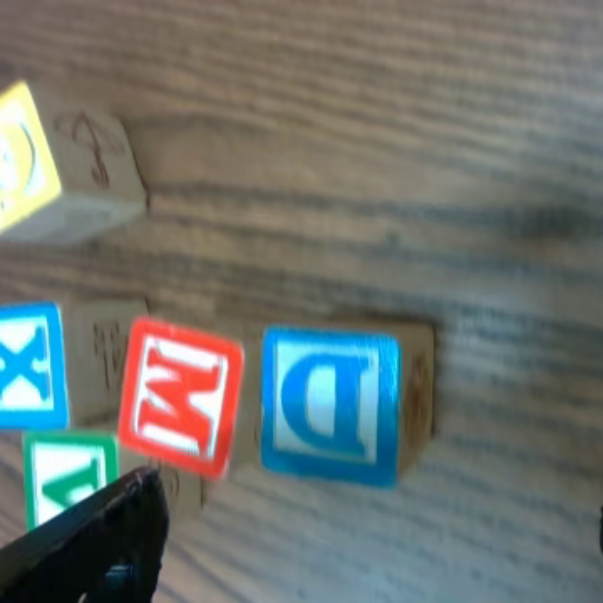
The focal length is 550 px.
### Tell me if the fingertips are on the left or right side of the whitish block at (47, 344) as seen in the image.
right

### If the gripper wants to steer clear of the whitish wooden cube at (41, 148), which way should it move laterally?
right

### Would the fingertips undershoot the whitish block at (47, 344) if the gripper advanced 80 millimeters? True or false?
false

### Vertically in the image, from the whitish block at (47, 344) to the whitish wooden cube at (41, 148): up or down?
up

